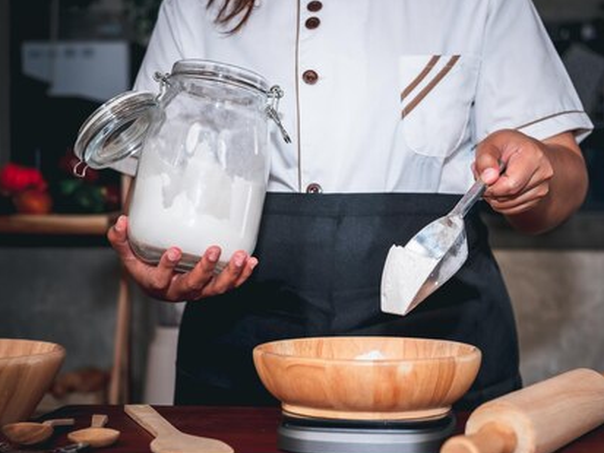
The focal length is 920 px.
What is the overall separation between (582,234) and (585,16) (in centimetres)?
108

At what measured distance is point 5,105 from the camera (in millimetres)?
4145

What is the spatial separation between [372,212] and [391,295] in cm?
24

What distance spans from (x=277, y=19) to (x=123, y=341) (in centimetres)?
204

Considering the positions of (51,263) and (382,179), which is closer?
(382,179)

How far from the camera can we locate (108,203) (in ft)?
10.7

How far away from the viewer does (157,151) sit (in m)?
1.12

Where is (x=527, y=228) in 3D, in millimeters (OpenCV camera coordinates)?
(355, 3, 1432)

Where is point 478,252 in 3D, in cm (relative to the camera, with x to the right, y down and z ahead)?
(27, 4, 139)

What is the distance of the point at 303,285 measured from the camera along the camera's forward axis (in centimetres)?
133

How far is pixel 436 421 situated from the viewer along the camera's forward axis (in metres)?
0.94

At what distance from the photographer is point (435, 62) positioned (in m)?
1.40

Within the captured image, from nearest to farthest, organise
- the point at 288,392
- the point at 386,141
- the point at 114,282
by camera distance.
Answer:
the point at 288,392 → the point at 386,141 → the point at 114,282

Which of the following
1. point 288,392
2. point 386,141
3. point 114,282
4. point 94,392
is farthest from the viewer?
point 114,282

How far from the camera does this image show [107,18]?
460cm

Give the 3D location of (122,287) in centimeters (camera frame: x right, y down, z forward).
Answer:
(-63, 21, 327)

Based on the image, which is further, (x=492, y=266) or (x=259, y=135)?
(x=492, y=266)

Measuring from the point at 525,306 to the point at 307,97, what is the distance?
7.63ft

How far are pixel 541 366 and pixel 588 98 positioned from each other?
1.52 meters

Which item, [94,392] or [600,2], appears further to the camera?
[600,2]

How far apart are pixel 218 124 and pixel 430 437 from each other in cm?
45

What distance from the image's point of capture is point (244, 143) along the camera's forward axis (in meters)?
1.13

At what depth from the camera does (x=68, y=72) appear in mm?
4463
